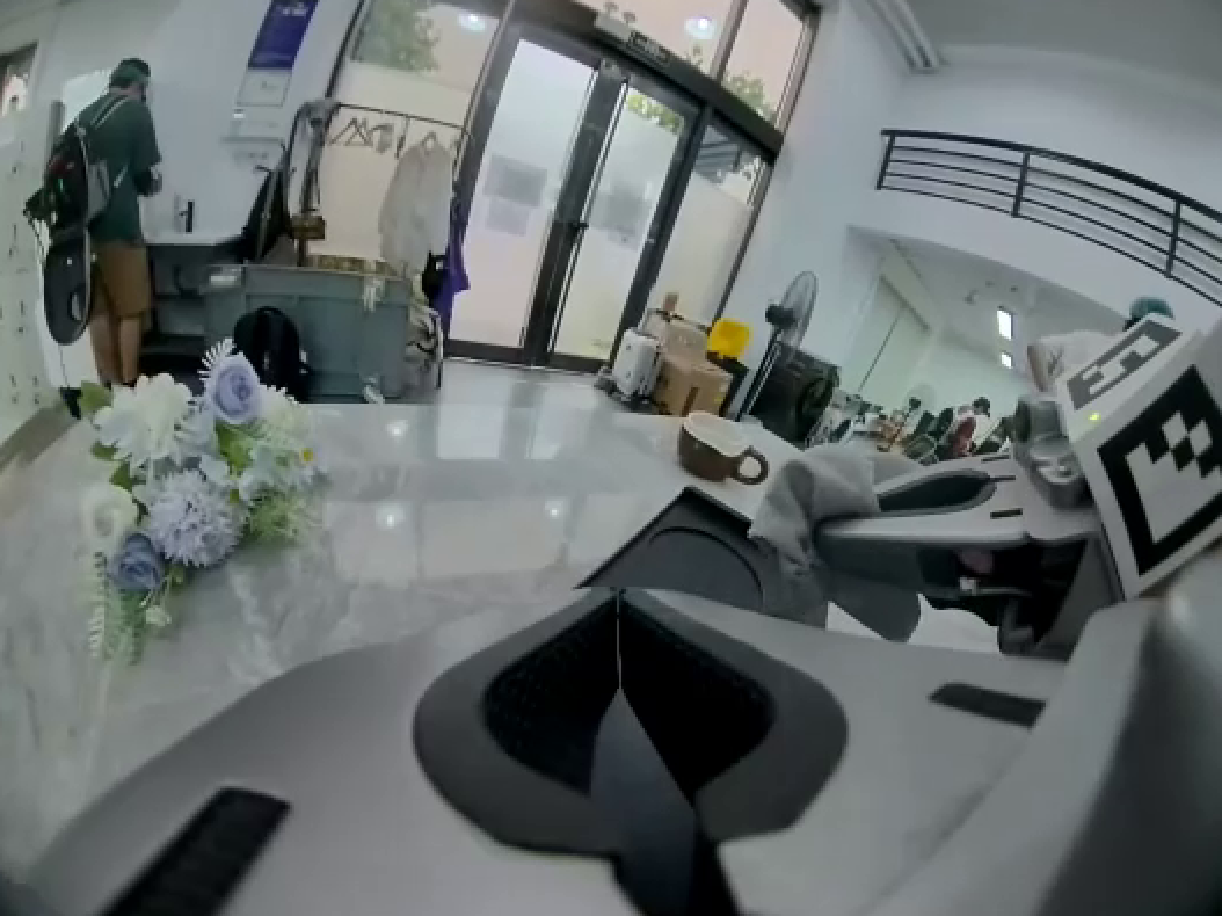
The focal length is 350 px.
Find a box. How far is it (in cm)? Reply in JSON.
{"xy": [689, 383], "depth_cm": 253.7}
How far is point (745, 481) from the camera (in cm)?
47.2
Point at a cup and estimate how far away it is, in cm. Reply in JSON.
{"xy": [715, 446], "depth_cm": 44.8}
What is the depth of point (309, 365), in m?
1.440
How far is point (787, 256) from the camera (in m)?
2.958
